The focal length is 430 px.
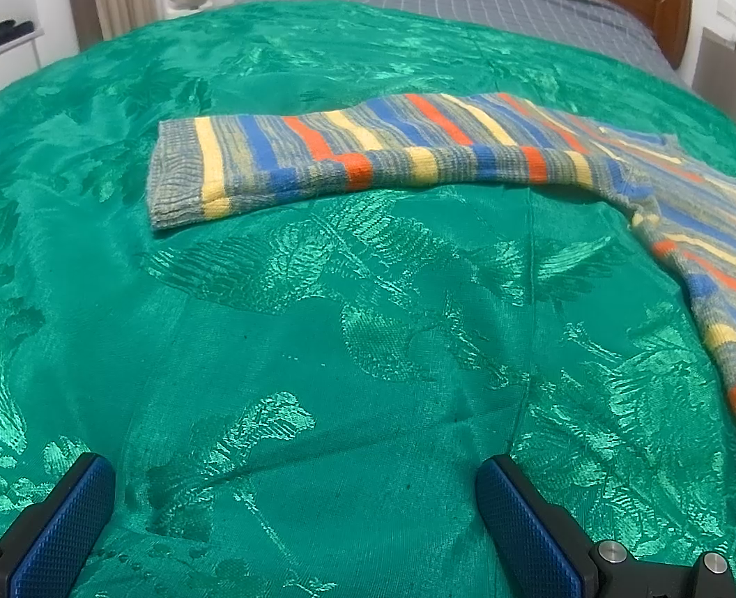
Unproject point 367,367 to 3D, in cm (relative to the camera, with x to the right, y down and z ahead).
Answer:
(0.0, 1.9, 11.7)

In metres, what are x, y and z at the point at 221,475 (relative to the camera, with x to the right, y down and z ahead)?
(-0.034, 0.042, 0.092)

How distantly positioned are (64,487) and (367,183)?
0.15m

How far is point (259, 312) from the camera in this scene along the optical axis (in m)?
0.13

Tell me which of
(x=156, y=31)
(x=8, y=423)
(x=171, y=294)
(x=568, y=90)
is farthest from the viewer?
(x=156, y=31)

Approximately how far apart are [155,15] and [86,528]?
2298mm

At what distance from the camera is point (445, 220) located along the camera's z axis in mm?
160

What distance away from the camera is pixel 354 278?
0.460 feet

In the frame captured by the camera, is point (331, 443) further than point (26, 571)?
Yes

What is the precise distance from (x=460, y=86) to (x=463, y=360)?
280 mm

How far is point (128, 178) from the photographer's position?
7.12 inches

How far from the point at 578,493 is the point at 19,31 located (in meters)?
2.25

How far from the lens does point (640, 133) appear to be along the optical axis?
1.043 feet

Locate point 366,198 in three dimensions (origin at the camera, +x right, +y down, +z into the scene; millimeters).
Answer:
(0, -39, 166)

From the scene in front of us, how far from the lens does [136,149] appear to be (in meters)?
0.20

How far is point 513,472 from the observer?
0.09 m

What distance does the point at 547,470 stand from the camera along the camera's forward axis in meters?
0.10

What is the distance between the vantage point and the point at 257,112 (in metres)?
0.24

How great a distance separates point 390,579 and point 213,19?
888 mm

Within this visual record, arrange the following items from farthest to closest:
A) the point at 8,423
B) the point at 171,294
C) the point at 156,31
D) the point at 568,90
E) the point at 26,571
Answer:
the point at 156,31 > the point at 568,90 > the point at 171,294 > the point at 8,423 > the point at 26,571

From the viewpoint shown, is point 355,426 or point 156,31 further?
point 156,31

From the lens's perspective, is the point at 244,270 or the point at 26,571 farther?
the point at 244,270

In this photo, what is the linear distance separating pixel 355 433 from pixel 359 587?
0.04 m
